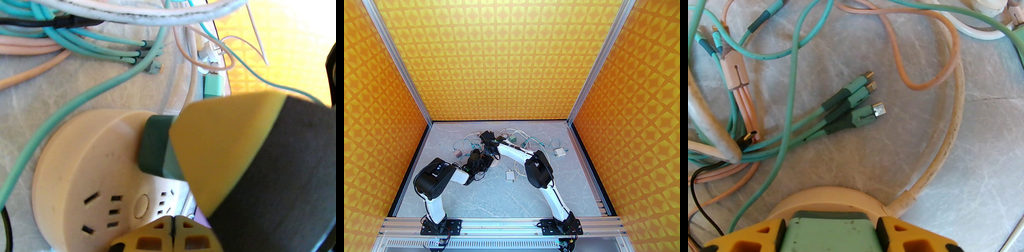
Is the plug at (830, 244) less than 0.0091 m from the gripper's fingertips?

no

